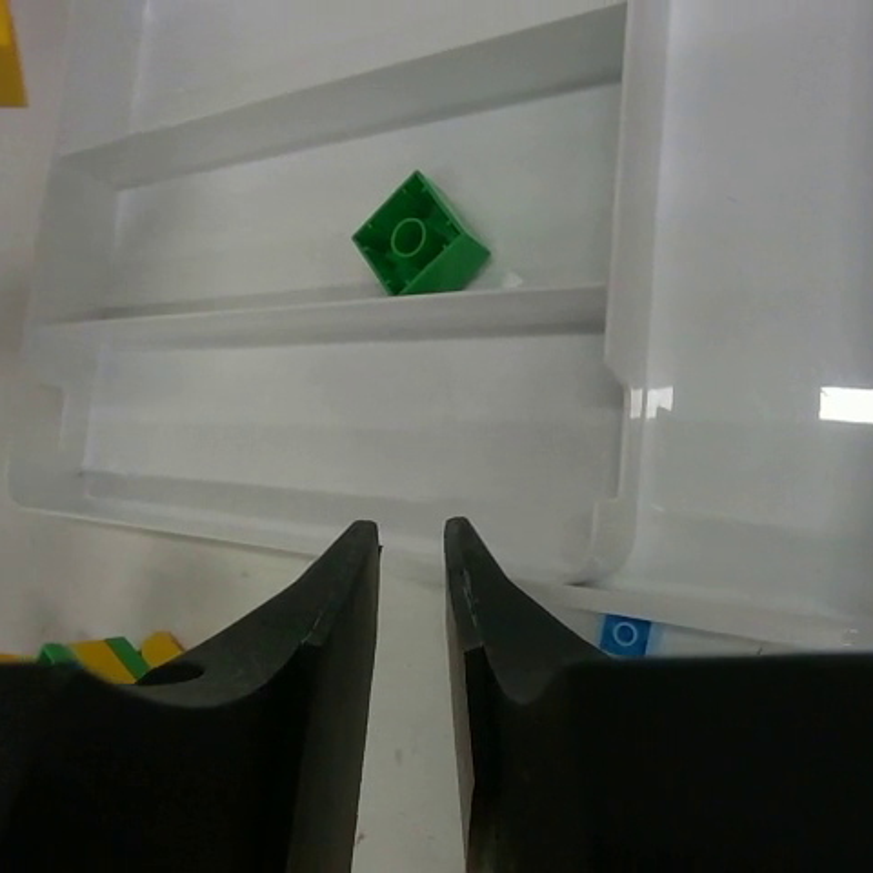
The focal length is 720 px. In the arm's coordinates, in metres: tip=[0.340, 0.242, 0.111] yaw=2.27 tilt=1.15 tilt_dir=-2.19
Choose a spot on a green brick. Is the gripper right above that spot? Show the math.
Green brick: pixel (415, 240)
Going straight down, the gripper lands at: (553, 552)
Offset right in the image: about -0.034 m
Offset up in the image: about 0.102 m
Image right, in the arm's axes = (cos(yaw), sin(yaw)) = (cos(2.27), sin(2.27)) = (-0.644, 0.765)
Image up, in the arm's axes = (-sin(yaw), cos(yaw)) = (-0.765, -0.644)
Move = offset right * image right + offset up * image up = -0.034 * (-0.644, 0.765) + 0.102 * (-0.765, -0.644) = (-0.056, -0.092) m
New position = tip + move = (0.340, 0.242) + (-0.056, -0.092) = (0.284, 0.150) m
Length of the move = sqrt((-0.056)^2 + (-0.092)^2) = 0.108 m
Lined up (within 0.02 m)? 0.108 >= 0.02, so no
